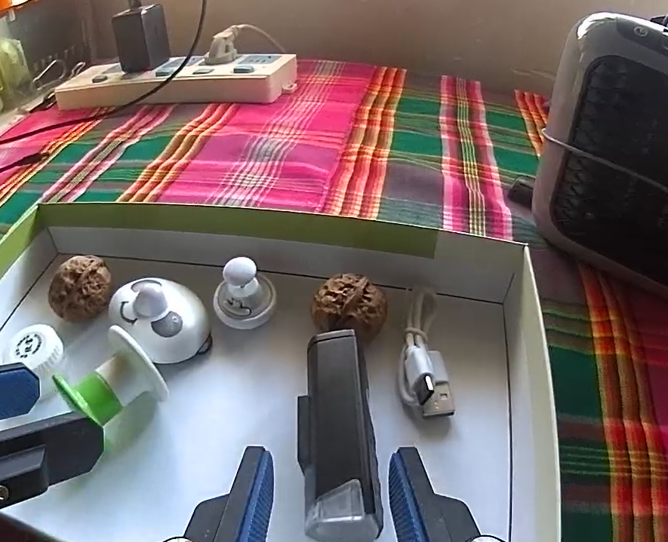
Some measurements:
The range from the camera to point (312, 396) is 138 mm.
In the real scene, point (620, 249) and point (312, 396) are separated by 170 mm, point to point.
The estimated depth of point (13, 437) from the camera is 90 mm.
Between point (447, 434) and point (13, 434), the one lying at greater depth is point (447, 434).
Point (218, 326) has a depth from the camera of 189 mm.
